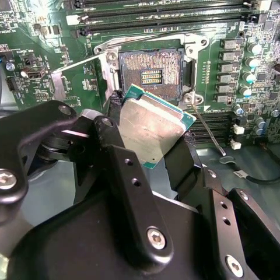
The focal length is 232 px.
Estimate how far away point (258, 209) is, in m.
0.102
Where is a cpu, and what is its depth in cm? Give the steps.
Location: (150, 125)
Opposite edges: (120, 112), (174, 144)
Size in the image = √((174 - 120)² + (144 - 112)²) = 63 px
Physical size ≈ 4.0 cm
Depth = focal length × physical size / size in the image = 232 × 4.0 / 63 = 14.7 cm
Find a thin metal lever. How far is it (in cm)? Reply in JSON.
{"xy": [209, 131], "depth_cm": 25.1}
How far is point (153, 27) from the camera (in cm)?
19.5
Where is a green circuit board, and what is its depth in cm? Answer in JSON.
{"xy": [250, 94], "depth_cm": 22.2}
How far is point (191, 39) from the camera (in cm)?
20.0
